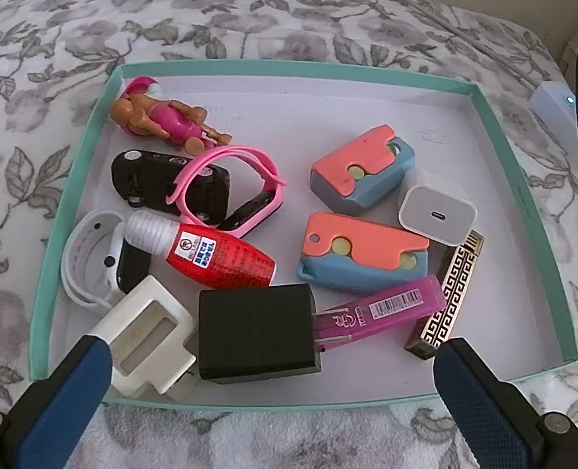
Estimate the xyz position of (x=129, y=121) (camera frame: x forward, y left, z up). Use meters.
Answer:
(0.225, 0.101, 0.072)

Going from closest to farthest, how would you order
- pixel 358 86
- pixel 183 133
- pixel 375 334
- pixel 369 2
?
pixel 375 334 < pixel 183 133 < pixel 358 86 < pixel 369 2

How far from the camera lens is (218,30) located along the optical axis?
316 mm

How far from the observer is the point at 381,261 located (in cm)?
19.8

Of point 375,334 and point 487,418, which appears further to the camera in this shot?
point 375,334

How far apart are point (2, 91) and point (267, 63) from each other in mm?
255

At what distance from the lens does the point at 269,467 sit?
0.16m

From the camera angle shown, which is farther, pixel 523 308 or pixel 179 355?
pixel 523 308

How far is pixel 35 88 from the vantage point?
0.28m

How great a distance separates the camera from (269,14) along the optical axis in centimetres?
35.3

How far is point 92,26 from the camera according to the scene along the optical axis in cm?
33.1

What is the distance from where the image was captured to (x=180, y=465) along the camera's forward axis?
6.21 inches

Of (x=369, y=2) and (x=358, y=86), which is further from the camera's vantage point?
(x=369, y=2)

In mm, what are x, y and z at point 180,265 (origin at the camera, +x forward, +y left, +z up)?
(176, 50, -14)

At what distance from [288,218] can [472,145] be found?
0.17 meters

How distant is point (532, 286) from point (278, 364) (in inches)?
6.99

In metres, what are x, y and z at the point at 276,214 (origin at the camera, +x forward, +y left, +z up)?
(0.230, 0.008, 0.012)

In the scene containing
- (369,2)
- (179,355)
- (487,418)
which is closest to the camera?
(487,418)

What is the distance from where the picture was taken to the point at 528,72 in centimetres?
36.7

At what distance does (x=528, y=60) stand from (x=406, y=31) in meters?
0.17

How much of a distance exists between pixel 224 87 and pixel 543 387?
1.000 ft

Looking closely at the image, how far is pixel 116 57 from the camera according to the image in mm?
301

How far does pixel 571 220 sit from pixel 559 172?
5.2cm
